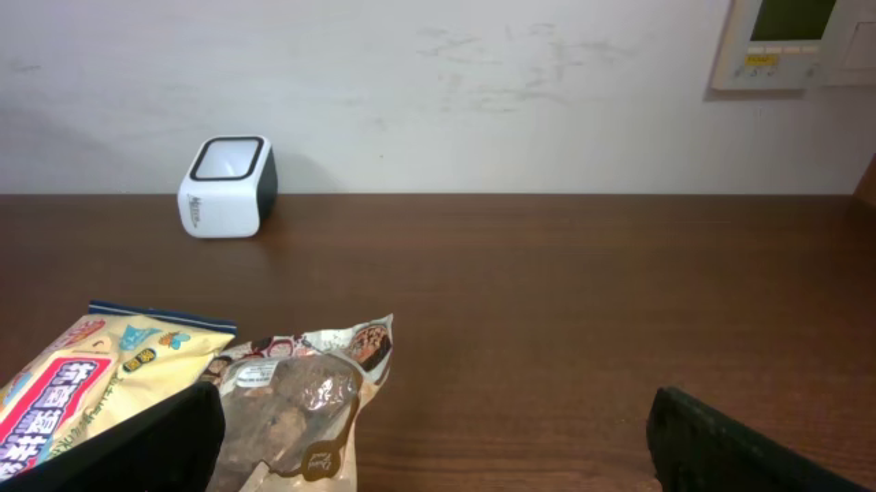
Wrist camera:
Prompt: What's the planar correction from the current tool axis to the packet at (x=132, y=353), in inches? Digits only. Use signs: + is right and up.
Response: [-8.1, -4.7]

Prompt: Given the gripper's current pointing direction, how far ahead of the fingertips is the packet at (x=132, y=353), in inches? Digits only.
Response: 6.6

